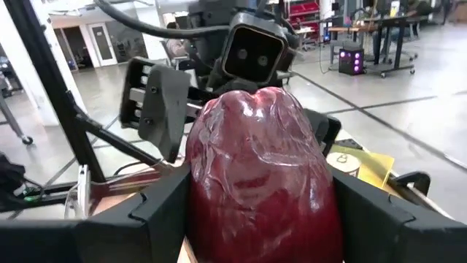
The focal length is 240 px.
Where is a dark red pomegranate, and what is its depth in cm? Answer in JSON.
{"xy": [263, 214], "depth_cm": 7.7}
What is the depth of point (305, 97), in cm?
380.7
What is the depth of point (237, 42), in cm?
19.1
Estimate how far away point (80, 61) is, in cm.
515.9
